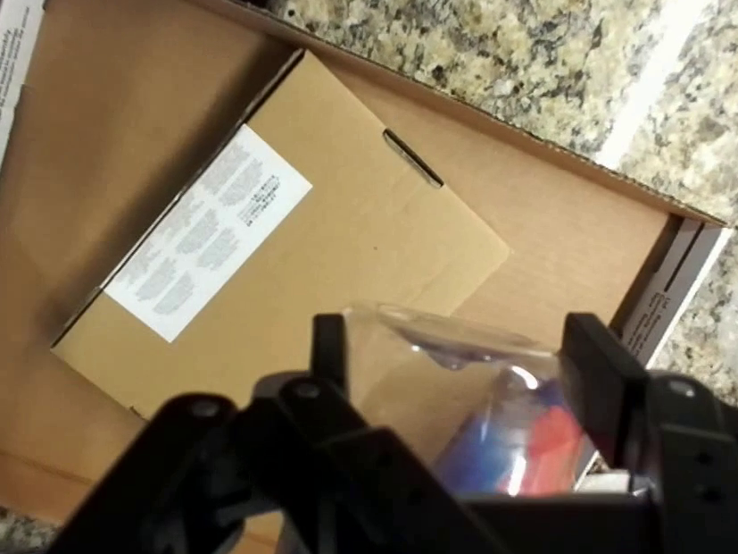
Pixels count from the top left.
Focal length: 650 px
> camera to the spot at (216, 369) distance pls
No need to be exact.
Around 390 millimeters
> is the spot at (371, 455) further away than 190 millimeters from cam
No
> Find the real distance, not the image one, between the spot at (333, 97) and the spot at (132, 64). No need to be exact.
Around 117 millimeters
